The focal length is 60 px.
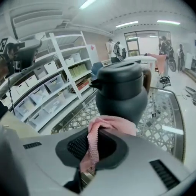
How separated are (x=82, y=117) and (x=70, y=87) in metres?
1.917

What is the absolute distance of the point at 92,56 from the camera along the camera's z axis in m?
1.801

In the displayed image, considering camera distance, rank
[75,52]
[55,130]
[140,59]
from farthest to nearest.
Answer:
[75,52], [140,59], [55,130]

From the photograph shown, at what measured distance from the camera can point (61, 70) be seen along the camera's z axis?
59.02 inches

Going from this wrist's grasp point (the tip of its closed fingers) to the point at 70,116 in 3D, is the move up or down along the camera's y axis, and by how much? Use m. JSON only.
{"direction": "down", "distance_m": 0.070}

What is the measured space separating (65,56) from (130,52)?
4.792m

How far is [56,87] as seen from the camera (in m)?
1.156

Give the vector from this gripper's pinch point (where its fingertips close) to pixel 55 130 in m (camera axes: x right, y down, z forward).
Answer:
(-0.242, 0.148, 0.165)

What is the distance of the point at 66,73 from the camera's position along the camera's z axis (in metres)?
1.272

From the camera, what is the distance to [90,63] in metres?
1.872

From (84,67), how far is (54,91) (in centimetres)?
135.2

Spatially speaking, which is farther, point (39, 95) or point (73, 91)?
point (73, 91)

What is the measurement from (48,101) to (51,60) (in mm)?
1258

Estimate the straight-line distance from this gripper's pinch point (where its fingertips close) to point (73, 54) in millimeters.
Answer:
1856

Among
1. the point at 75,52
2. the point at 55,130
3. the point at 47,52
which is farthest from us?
the point at 75,52

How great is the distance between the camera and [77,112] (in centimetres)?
35.7

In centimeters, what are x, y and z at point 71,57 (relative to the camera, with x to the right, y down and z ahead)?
(-74.5, -114.9, 133.2)

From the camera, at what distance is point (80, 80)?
217.0 cm

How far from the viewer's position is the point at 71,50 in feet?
4.070

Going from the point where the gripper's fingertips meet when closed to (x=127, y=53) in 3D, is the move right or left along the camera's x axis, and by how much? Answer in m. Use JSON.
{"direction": "right", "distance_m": 2.446}

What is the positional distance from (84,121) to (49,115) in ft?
4.712

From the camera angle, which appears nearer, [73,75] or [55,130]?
[55,130]

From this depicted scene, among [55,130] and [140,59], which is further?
[140,59]

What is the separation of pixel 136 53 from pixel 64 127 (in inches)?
225.93

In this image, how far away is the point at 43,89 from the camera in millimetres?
943

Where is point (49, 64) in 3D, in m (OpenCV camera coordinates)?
(-1.020, -0.727, 0.876)

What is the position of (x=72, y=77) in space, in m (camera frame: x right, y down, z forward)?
(-0.798, -0.675, 1.690)
